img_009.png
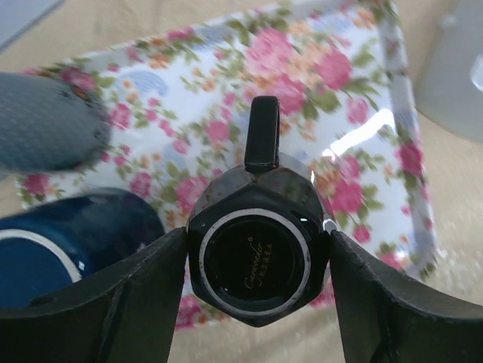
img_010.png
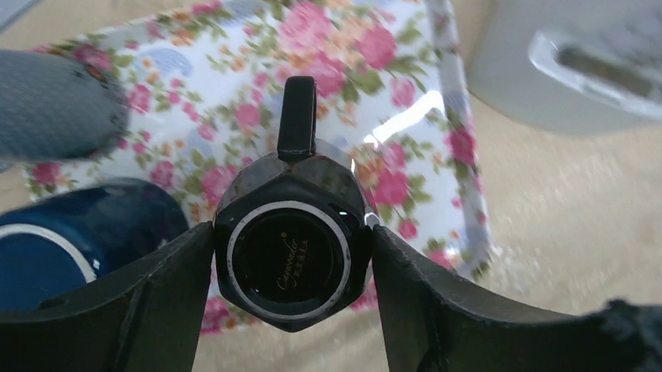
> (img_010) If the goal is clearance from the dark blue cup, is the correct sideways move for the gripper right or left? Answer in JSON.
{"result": "right"}
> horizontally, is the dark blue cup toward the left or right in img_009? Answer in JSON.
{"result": "left"}
